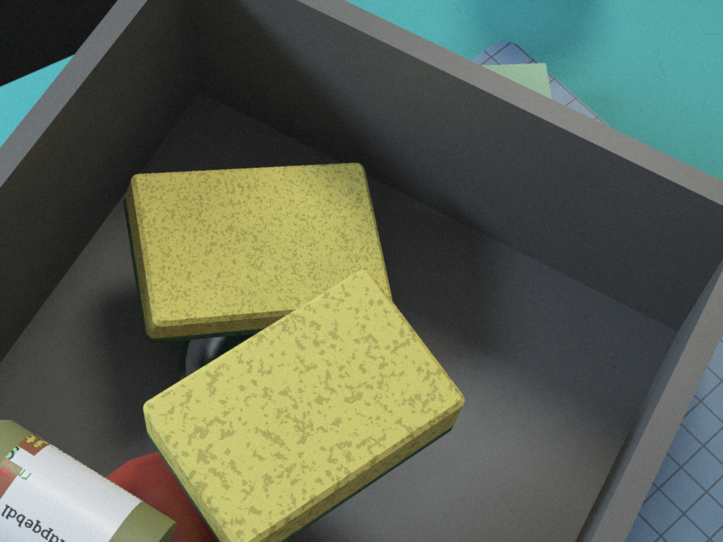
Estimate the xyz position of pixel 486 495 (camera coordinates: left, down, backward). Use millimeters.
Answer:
(-58, 105, -668)

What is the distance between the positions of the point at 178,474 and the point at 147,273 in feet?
0.357

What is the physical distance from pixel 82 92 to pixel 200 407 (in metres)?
0.158

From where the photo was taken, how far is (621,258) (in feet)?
2.243

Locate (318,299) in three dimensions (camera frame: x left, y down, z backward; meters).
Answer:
(0.017, 0.012, -0.580)

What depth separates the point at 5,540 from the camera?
0.517m

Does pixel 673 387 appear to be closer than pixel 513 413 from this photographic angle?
Yes

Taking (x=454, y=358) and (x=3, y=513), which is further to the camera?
(x=454, y=358)

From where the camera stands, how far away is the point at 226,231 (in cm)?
65.4

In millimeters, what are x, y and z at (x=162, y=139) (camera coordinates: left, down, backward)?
(103, -68, -743)

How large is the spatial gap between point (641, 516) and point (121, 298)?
27.0cm

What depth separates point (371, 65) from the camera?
2.160 feet

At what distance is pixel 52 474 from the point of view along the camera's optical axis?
0.527 m

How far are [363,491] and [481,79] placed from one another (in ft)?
0.646

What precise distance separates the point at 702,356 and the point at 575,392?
0.124 metres

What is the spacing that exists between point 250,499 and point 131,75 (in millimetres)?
224

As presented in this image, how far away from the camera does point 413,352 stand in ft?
1.883

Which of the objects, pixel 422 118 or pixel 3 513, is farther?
pixel 422 118

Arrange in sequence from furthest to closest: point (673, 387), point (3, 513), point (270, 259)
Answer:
1. point (270, 259)
2. point (673, 387)
3. point (3, 513)

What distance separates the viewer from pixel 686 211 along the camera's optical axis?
62.6 centimetres

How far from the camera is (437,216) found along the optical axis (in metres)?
0.734

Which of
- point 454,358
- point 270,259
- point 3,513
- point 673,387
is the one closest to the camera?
point 3,513

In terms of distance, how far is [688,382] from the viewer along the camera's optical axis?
1.875 feet
